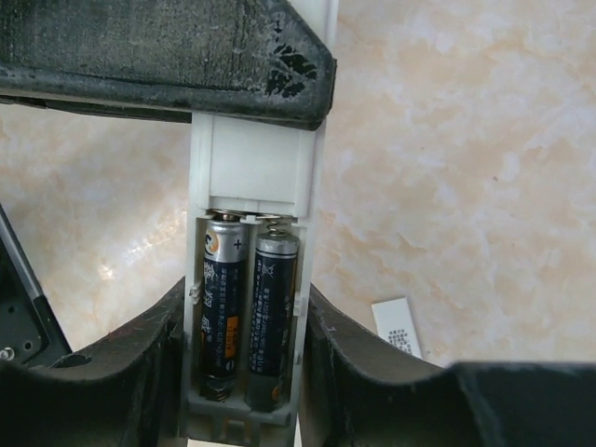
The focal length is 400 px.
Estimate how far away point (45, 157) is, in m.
0.423
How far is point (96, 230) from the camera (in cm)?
39.5
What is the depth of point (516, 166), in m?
0.335
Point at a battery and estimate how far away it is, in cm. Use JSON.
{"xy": [227, 232], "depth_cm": 8.8}
